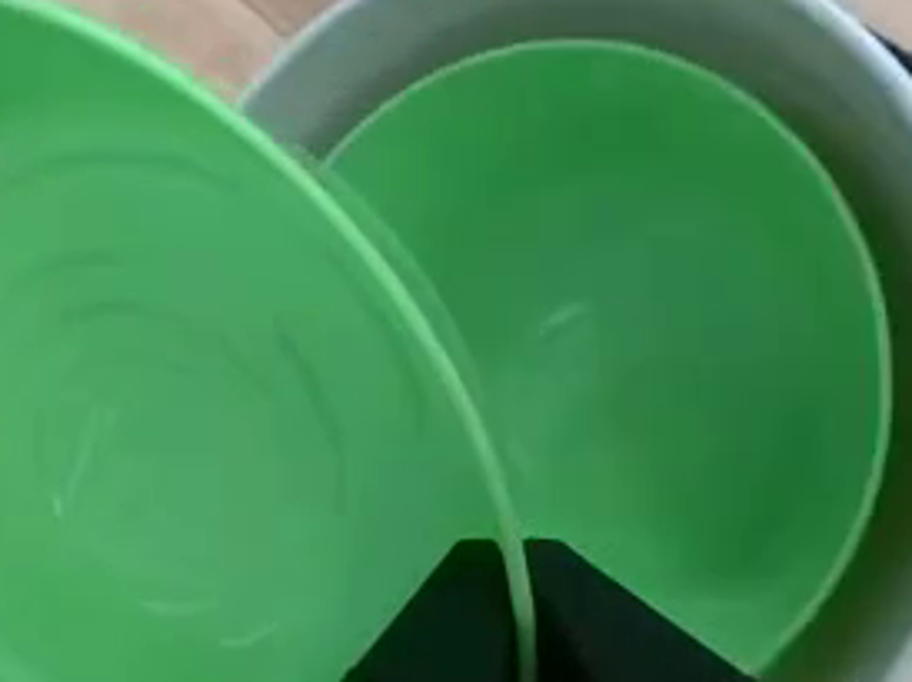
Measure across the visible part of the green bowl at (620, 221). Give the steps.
True size ≈ 10.4 cm
Opposite edges: (513, 46), (814, 606)
Apparent size = √((814 − 513)² + (606 − 46)²) = 636 px
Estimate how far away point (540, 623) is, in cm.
9.0
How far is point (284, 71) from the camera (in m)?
0.197
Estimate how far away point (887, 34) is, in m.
0.218
